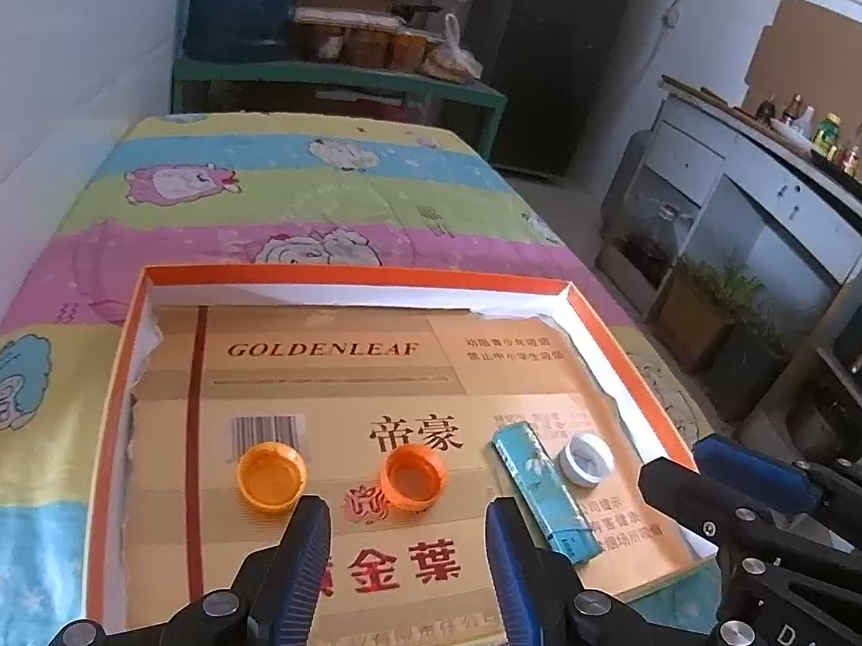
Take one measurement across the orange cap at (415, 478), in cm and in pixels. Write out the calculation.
Physical span ≈ 3.1 cm
Opposite edges: (382, 469), (444, 487)
Apparent span = √((444 - 382)² + (487 - 469)²) = 65 px
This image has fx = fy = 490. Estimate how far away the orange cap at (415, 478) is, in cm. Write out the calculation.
Depth = focal length × physical span / apparent span = 490 × 3.1 / 65 = 23.4 cm
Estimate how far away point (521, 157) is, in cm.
218.5
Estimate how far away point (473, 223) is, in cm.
47.0
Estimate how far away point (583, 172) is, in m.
2.313
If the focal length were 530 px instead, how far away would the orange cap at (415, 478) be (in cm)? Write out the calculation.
Depth = focal length × physical span / apparent span = 530 × 3.1 / 65 = 25.3 cm
